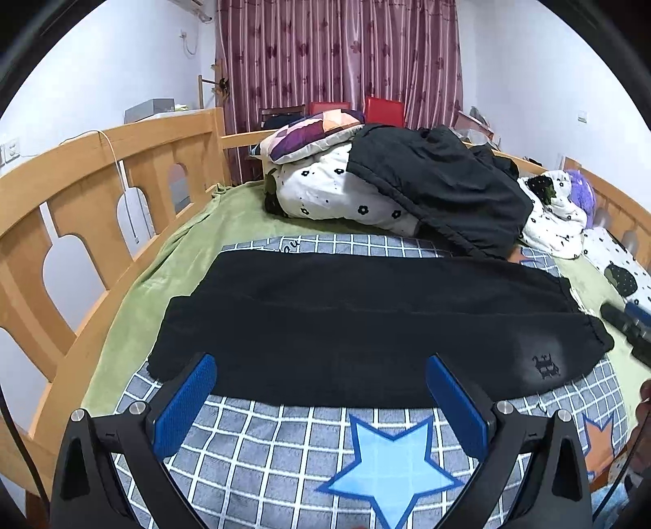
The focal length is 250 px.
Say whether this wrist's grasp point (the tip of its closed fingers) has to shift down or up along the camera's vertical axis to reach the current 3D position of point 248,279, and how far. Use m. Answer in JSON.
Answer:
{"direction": "up", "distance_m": 0.041}

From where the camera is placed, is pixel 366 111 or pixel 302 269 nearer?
pixel 302 269

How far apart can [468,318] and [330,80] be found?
2.290 m

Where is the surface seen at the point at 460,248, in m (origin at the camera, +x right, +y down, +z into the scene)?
(0.334, -0.082, 0.533)

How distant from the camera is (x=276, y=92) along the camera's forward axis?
5.750 ft

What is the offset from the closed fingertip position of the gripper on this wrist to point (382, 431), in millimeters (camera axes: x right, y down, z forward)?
(77, 152, 140)

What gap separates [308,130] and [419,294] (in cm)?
54.6

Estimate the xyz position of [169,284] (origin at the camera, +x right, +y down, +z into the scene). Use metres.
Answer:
(-0.357, 0.004, 0.511)

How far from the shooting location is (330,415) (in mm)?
294

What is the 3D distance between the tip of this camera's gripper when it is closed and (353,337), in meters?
0.253

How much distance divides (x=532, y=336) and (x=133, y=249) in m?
0.894

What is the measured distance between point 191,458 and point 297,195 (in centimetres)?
64.4

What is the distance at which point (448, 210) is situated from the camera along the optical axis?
53.2 centimetres

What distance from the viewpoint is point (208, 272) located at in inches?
20.27

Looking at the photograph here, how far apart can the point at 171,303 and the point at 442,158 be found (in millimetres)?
702

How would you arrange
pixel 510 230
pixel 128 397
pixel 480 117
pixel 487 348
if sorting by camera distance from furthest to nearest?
1. pixel 480 117
2. pixel 510 230
3. pixel 487 348
4. pixel 128 397

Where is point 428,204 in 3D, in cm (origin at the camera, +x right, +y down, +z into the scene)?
(25.2, -18.6, 53.5)

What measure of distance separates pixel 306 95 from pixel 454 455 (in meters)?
2.472

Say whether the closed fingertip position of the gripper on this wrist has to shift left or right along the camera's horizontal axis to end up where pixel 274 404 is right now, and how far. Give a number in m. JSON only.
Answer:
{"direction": "left", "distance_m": 0.064}

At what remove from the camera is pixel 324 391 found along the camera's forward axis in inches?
12.39

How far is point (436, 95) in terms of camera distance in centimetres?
174.8

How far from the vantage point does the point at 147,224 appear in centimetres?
55.1

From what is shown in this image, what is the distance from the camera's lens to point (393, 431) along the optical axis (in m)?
0.268

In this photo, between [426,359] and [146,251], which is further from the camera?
[146,251]

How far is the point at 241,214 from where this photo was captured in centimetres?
79.8

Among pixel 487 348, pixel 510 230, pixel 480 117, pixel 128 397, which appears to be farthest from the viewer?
pixel 480 117

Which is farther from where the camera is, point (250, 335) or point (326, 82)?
point (326, 82)
